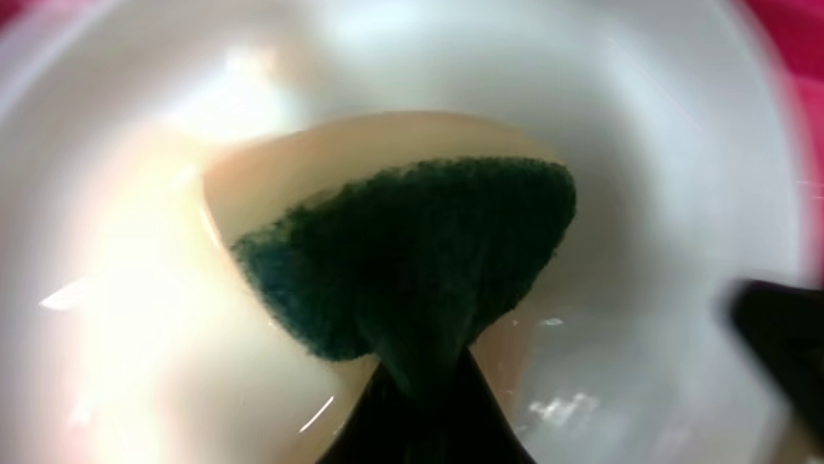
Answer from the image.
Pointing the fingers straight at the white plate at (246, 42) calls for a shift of 34 millimetres to the left and 61 millimetres up.
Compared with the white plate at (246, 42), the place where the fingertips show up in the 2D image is lower.
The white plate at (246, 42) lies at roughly 89 millimetres from the camera.
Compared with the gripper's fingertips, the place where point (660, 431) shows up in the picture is lower.
